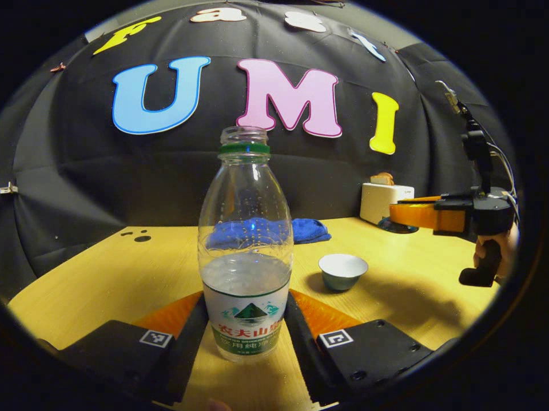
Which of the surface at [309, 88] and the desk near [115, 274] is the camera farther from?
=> the surface at [309, 88]
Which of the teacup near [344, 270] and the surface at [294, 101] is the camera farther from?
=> the surface at [294, 101]
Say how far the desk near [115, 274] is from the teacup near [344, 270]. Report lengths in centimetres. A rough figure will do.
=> 43 cm
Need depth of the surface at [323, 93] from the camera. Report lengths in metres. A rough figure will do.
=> 0.49 m
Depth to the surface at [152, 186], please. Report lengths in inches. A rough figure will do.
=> 18 in
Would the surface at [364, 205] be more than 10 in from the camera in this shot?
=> yes
